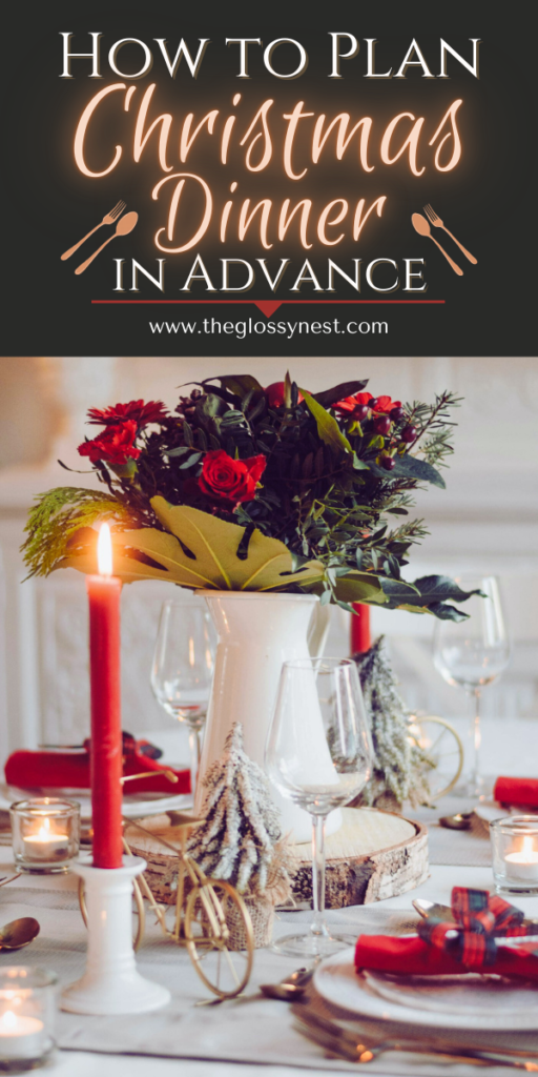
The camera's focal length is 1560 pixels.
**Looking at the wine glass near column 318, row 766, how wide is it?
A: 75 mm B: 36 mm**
A: 75 mm

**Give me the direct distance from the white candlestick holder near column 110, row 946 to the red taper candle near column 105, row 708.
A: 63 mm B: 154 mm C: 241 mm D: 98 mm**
B: 154 mm

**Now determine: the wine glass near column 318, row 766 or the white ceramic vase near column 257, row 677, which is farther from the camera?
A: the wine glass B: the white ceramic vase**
B: the white ceramic vase

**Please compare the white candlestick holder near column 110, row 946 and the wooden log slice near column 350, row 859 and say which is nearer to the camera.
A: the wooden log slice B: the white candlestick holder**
B: the white candlestick holder

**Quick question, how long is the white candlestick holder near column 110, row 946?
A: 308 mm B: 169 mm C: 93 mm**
C: 93 mm

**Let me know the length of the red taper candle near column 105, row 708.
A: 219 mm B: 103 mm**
A: 219 mm

